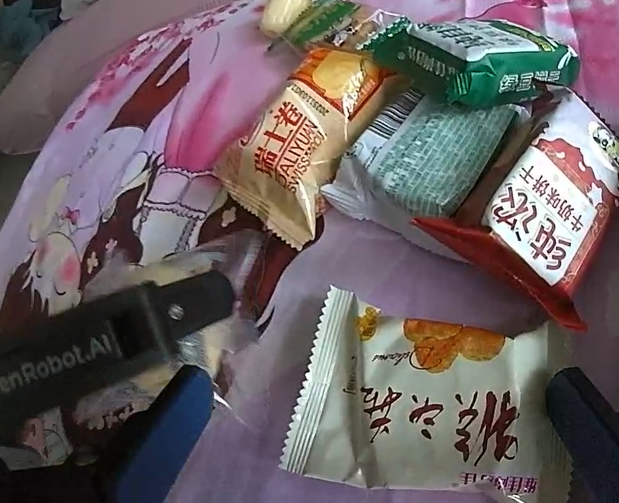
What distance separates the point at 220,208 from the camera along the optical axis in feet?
0.694

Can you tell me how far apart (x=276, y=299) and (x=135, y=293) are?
75mm

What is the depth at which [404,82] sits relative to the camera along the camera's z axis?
0.165 m

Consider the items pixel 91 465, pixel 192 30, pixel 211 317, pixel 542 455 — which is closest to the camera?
pixel 91 465

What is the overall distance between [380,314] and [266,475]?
0.078 metres

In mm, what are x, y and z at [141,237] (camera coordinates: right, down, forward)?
(-104, -8, 233)

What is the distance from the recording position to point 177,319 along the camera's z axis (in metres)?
0.125

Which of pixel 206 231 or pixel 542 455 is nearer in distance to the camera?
pixel 542 455

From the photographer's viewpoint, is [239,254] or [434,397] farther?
[239,254]

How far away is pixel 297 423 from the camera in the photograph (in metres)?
0.132

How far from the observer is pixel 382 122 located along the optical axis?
15.2 cm

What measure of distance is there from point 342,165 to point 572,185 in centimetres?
8.7

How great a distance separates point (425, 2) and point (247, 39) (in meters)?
0.140

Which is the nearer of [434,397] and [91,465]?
[91,465]

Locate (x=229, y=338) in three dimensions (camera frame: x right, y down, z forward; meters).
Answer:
(-0.034, 0.036, 0.165)

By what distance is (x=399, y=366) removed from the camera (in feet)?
0.389

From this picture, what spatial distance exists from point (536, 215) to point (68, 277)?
0.290 metres

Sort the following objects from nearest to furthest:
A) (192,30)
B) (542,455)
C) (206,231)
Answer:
(542,455), (206,231), (192,30)

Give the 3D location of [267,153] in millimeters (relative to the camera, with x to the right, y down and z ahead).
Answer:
(-17, -39, 159)

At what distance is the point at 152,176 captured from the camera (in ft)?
0.821

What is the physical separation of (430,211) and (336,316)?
4.9cm

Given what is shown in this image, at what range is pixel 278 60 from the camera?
25.1 centimetres

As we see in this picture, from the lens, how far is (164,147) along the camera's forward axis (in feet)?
0.847
